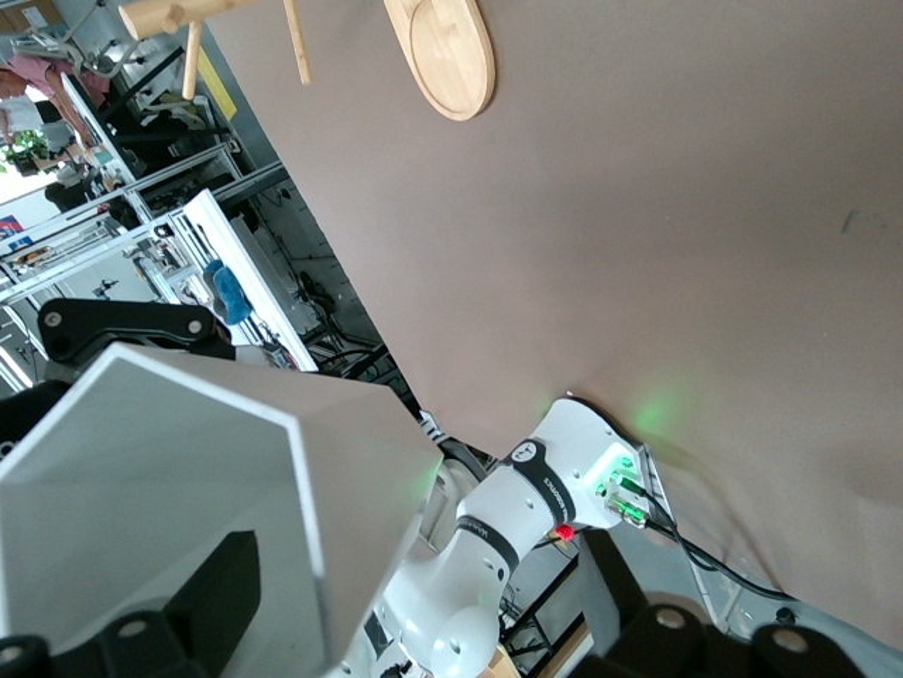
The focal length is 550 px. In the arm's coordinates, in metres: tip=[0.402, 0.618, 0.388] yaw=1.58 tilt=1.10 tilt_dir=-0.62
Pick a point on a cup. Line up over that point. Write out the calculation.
Cup: pixel (157, 479)
Where the gripper would land: (419, 540)
Gap right in the image ≈ -0.073 m
Gap up in the image ≈ -0.003 m
Image right, in the arm's axes = (cos(yaw), sin(yaw)) = (cos(1.58), sin(1.58)) = (-0.009, 1.000)
Image up, in the arm's axes = (-sin(yaw), cos(yaw)) = (-1.000, -0.009)
Move = gap right × image right + gap up × image up = -0.073 × (-0.009, 1.000) + (-0.003) × (-1.000, -0.009) = (0.004, -0.073) m
New position = tip + move = (0.402, 0.618) + (0.004, -0.073) = (0.406, 0.545) m
Distance to move = √(0.004² + (-0.073)²) = 0.073 m
Lined up before moving (within 0.02 m)? 0.073 ≥ 0.02, so no
